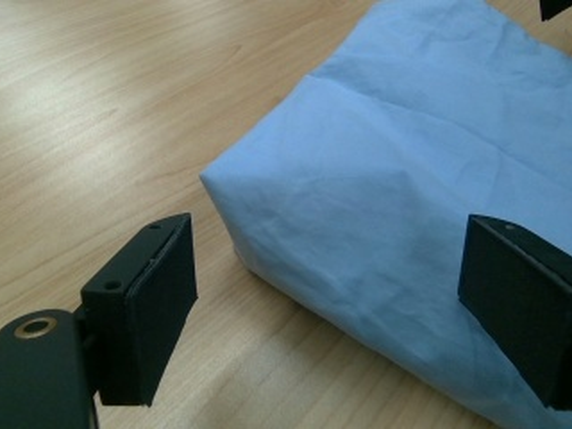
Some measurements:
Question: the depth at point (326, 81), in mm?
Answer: 159 mm

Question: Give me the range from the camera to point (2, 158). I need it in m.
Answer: 0.195 m

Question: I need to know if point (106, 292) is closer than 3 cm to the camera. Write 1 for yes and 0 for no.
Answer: 0

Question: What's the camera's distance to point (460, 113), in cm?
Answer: 15.2 cm

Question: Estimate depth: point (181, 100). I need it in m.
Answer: 0.228 m

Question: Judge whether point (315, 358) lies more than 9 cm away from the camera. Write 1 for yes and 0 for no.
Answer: 1

